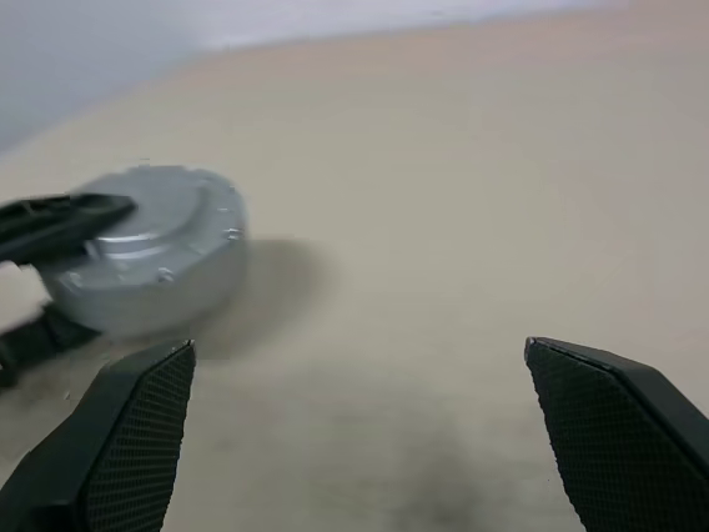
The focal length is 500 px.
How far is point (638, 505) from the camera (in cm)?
6.9
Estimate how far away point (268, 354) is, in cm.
20.8
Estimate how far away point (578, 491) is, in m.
0.085
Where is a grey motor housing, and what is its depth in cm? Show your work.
Position in the image: (169, 262)
Opposite edges: (41, 276), (245, 225)
Span in the image = sqrt((245 - 41)**2 + (276 - 225)**2) = 210 px
True span ~ 7.8 cm
Distance = focal length * true span / span in the image = 500 * 7.8 / 210 = 18.6 cm
